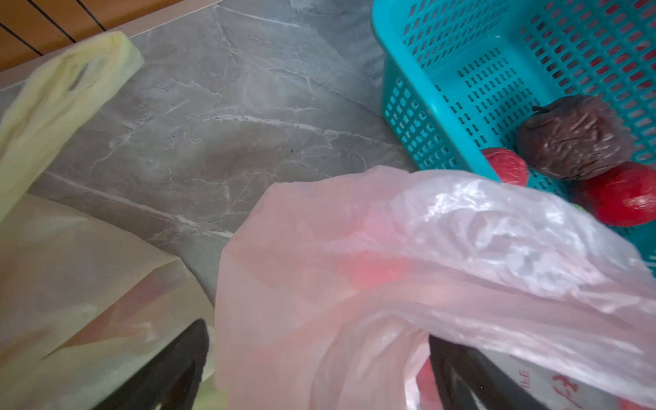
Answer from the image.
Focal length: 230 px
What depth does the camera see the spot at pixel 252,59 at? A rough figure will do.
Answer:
The spot at pixel 252,59 has a depth from the camera of 26 cm.
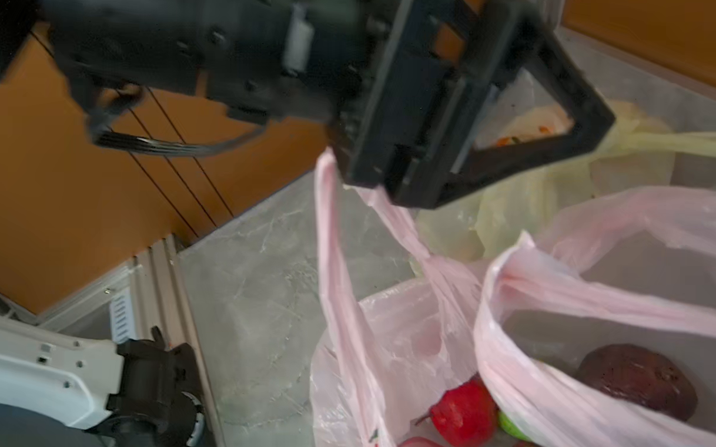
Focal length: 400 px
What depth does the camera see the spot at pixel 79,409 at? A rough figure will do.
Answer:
The spot at pixel 79,409 has a depth from the camera of 29 cm.
